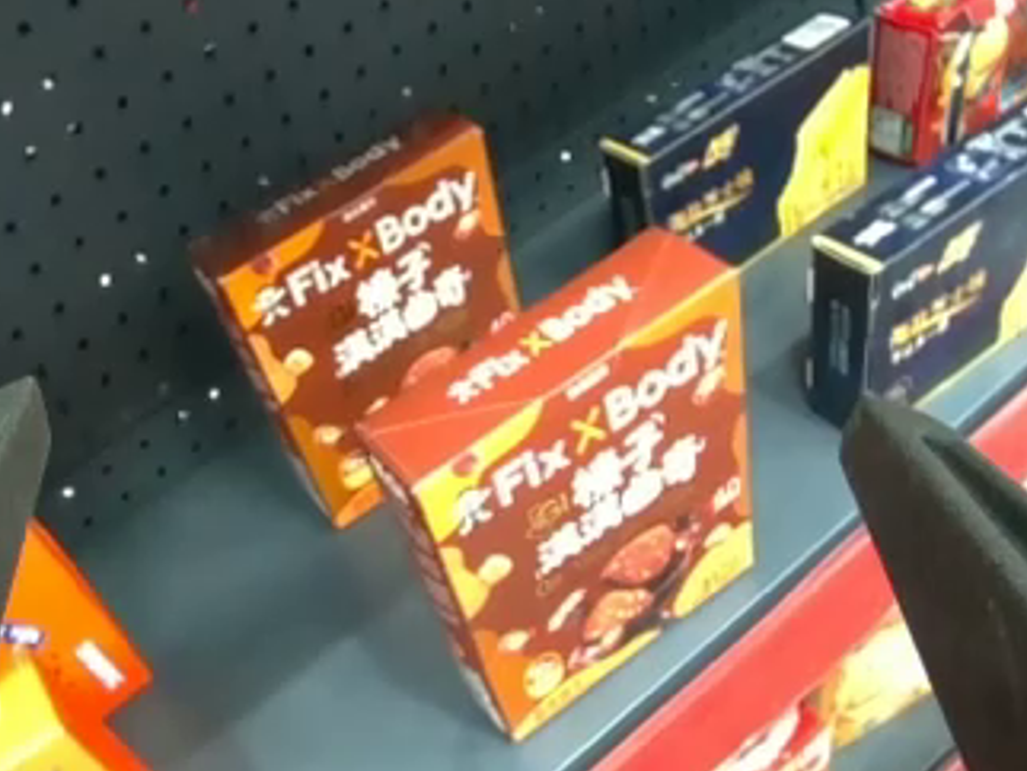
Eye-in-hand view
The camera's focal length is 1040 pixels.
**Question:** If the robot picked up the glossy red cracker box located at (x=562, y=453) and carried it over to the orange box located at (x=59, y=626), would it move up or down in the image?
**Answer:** down

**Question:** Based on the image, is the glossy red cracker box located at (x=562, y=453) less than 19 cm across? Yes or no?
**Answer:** yes

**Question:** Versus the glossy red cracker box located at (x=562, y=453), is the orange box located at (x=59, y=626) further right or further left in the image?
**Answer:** left

